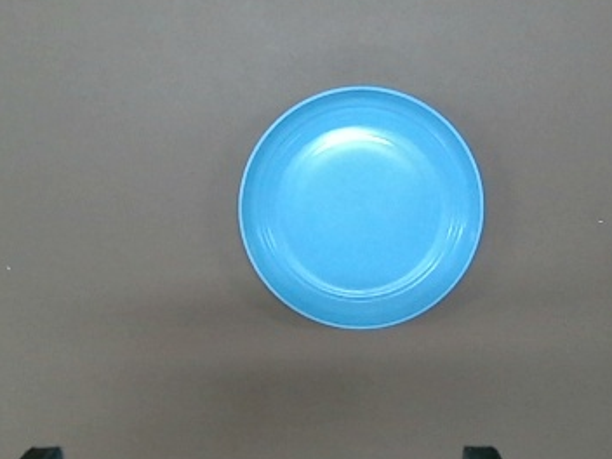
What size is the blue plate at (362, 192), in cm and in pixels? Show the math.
True size: about 19.8 cm
Edge pixels: (239, 207), (484, 207)
Size in the image = 484 - 239 = 245 px
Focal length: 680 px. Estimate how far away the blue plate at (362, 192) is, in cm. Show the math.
Distance from the camera = focal length * true size / size in the image = 680 * 19.8 / 245 = 55.0 cm
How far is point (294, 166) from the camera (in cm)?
55.9
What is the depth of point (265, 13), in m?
0.556
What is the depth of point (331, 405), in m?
0.584
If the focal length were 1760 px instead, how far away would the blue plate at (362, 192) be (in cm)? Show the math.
Distance from the camera = focal length * true size / size in the image = 1760 * 19.8 / 245 = 142.2 cm
